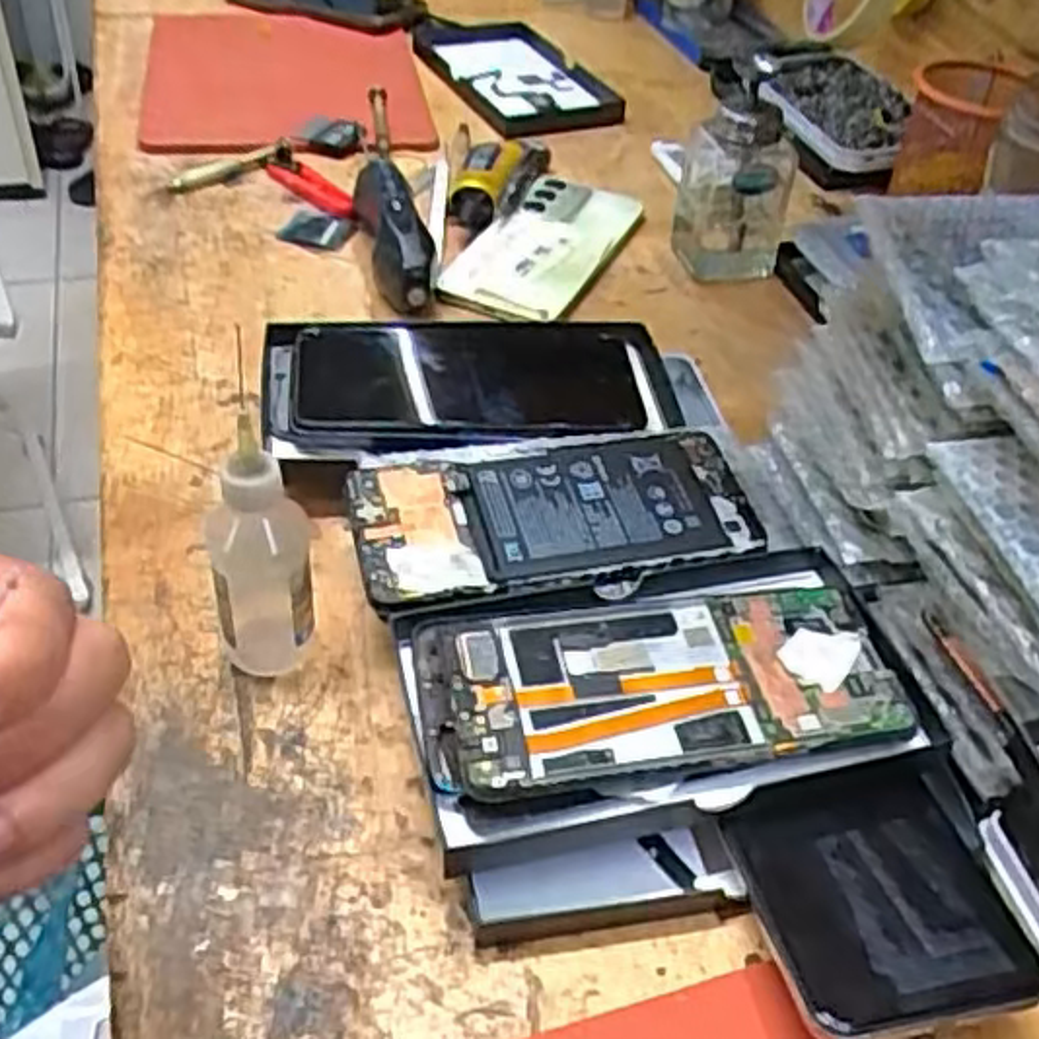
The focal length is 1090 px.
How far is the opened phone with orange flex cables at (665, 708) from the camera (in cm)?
38.2
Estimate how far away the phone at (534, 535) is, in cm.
44.8
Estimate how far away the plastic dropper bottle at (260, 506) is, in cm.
37.8
